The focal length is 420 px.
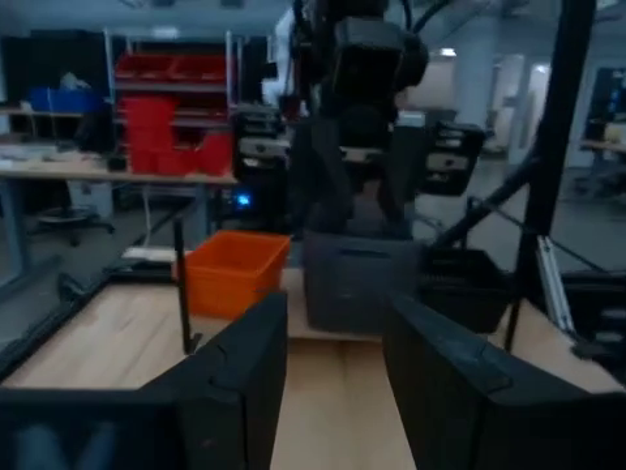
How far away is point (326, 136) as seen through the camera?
0.939ft

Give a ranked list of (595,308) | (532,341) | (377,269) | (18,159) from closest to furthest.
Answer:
(377,269) < (532,341) < (595,308) < (18,159)

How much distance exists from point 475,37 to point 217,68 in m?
2.717

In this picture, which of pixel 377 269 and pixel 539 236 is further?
pixel 539 236

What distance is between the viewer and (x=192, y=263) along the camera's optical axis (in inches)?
21.77

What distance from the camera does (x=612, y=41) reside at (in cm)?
470.5

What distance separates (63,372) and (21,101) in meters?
5.097

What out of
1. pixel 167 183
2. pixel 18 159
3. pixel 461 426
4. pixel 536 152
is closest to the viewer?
pixel 461 426

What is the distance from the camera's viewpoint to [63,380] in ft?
1.568

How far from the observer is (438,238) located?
725mm

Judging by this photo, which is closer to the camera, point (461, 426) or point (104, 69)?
point (461, 426)

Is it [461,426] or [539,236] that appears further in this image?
[539,236]

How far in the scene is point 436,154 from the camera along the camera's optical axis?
332 mm

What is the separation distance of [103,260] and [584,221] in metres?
4.296

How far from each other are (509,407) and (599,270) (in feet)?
3.049

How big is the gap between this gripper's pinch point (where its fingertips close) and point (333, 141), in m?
0.195

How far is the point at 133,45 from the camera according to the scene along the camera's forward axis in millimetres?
4529

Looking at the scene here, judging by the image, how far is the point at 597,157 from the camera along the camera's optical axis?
15.446 ft

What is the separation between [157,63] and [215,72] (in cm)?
66.5

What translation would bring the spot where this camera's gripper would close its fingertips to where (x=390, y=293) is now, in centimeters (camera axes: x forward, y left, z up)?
(38.2, -8.2, -4.7)

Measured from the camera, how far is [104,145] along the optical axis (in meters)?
3.721

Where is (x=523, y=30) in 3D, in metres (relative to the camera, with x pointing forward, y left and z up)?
(4.366, -2.157, 2.090)

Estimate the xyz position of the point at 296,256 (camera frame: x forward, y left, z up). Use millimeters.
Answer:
(690, 27, -35)

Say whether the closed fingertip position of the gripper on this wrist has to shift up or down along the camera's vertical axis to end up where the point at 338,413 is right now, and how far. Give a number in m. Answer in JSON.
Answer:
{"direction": "down", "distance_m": 0.169}

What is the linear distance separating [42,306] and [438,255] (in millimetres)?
2711

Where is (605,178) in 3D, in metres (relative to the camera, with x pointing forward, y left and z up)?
(4.691, -3.221, 0.623)

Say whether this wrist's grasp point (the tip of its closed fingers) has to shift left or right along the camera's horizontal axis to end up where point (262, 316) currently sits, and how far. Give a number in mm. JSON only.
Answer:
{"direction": "left", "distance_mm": 18}
